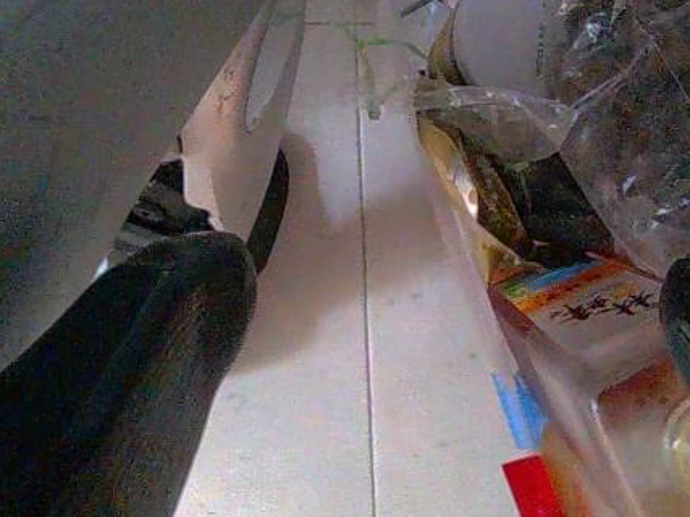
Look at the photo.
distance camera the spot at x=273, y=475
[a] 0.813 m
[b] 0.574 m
[b]
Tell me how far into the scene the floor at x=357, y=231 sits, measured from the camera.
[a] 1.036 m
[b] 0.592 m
[b]
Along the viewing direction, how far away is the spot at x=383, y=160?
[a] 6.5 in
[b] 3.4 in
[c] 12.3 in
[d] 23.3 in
[d]
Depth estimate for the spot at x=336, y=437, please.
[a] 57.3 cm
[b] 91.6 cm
[a]
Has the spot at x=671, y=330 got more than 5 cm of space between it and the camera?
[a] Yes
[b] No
[a]
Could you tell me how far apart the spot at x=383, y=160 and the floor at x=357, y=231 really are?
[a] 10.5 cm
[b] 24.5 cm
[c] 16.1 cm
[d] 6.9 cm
[d]
